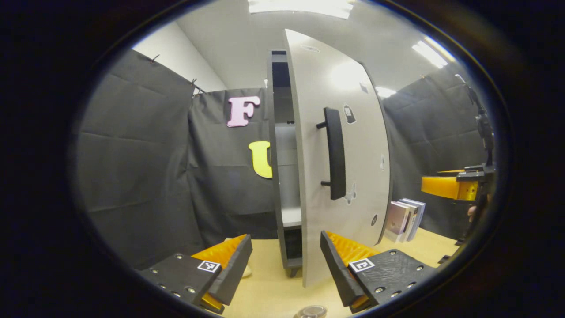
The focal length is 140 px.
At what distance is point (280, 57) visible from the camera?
38.6 centimetres

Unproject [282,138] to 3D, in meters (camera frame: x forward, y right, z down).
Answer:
(0.651, 0.001, -0.124)

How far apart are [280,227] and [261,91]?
47.39 inches

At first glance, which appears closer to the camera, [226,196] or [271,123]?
[271,123]

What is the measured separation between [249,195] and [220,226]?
39.5cm

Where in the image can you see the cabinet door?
(340, 154)

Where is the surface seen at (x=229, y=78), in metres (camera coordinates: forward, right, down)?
(2.256, -1.060, -1.908)

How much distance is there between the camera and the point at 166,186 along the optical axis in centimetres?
72.0

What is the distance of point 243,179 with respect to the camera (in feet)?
3.185

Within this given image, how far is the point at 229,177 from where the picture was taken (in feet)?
3.145

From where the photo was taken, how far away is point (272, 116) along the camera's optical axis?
36.5 centimetres

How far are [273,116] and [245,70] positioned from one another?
255.9 centimetres

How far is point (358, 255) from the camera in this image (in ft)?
0.248

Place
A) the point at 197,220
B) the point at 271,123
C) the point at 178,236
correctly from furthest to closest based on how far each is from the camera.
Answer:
the point at 197,220
the point at 178,236
the point at 271,123

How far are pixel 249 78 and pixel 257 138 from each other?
2.215m

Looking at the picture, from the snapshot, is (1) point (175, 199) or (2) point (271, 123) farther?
(1) point (175, 199)

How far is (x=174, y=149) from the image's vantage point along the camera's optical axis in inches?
31.75

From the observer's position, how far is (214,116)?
100.4 cm
